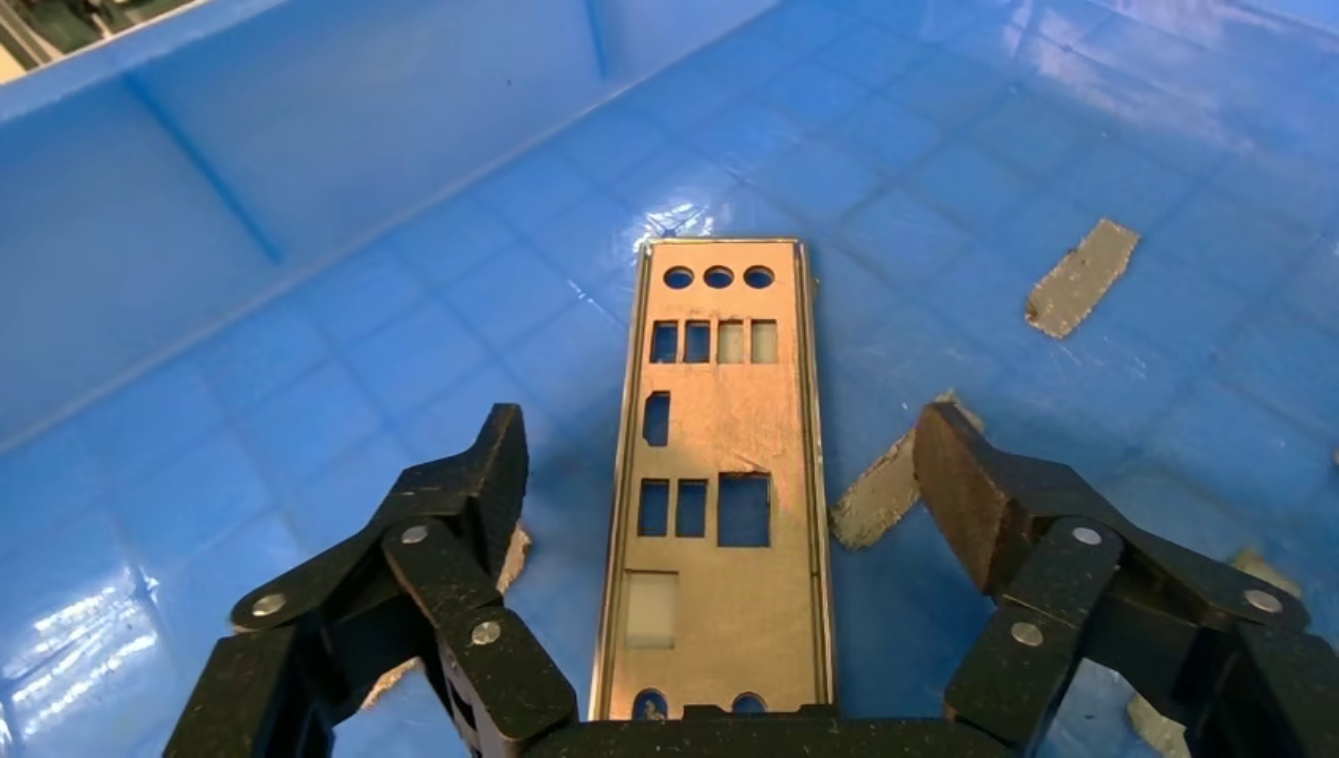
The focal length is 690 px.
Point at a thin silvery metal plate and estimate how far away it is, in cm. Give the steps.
Pixel: (717, 596)
Opposite edges: (616, 479), (820, 476)
Apparent size = sqrt((820 - 616)**2 + (479 - 476)**2) = 204 px
Real size ~ 5.3 cm
Depth = focal length * real size / apparent size = 690 * 5.3 / 204 = 17.9 cm
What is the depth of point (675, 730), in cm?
7.2
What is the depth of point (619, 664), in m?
0.157
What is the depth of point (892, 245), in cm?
22.5
